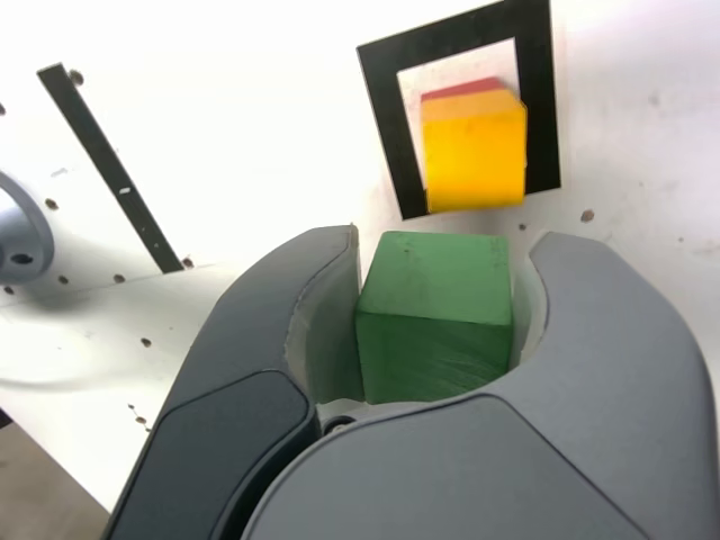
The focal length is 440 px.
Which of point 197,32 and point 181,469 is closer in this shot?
point 181,469

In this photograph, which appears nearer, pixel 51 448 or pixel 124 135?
pixel 124 135

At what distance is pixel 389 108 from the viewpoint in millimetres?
249

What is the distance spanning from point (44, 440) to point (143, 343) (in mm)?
238

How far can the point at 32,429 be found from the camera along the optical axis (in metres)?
0.484

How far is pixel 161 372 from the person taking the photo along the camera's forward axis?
401mm

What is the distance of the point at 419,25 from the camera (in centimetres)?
22.5

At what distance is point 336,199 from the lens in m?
0.284

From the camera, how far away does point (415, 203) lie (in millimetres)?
279

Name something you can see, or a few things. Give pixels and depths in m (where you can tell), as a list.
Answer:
- yellow cube (476, 151): 0.174 m
- red cube (461, 89)
- green cube (435, 315)

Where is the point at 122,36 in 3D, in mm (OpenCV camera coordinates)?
(-133, -133, 246)

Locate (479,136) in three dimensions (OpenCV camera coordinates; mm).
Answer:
(48, -52, 172)

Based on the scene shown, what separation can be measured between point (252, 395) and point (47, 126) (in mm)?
301

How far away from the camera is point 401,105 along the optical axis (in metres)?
0.247

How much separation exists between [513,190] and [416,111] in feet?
0.306

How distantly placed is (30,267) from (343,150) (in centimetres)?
25.9

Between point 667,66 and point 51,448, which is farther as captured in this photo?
point 51,448

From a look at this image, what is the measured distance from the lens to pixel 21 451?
221.4 cm
